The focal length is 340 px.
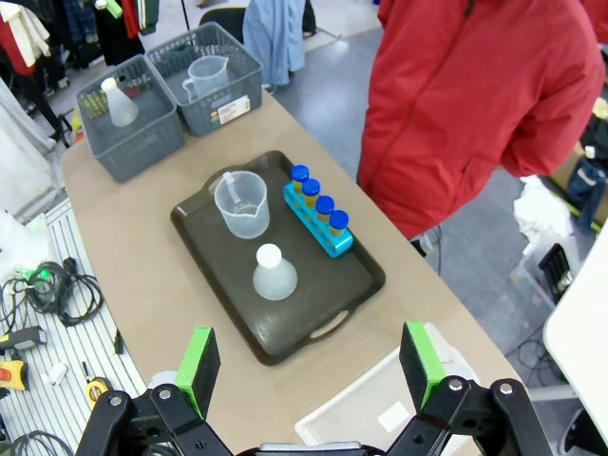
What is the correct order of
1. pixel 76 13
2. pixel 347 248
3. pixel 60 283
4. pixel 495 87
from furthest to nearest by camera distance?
pixel 76 13, pixel 60 283, pixel 347 248, pixel 495 87

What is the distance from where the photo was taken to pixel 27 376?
26.24 inches

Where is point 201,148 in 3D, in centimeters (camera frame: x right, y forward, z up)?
(-25.1, 80.4, 20.9)

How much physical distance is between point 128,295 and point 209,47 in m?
0.74

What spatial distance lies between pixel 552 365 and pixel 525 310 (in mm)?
346

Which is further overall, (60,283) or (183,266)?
(60,283)

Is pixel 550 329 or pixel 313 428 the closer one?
pixel 313 428

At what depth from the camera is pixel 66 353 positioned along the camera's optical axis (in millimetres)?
713

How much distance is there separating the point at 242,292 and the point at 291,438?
0.953 ft

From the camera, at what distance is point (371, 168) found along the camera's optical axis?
0.82 meters

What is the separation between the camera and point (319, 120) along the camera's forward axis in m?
2.02

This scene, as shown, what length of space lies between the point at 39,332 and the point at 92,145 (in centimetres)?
51.4

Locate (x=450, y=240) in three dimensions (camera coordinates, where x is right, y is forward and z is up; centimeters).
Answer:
(74.9, 166.7, -3.4)

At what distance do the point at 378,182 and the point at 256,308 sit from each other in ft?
1.36

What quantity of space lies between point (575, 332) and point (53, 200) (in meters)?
2.51

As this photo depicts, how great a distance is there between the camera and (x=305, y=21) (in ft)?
7.44

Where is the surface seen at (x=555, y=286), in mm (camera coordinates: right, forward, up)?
(1218, 1356, -254)

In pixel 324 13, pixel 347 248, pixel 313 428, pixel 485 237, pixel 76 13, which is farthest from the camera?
pixel 324 13

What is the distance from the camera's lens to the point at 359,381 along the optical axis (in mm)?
571

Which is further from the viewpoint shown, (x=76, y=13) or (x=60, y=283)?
(x=76, y=13)

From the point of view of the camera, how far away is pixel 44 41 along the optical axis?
1.18 meters

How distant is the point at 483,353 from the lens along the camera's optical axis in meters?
0.60

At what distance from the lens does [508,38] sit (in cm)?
39.8
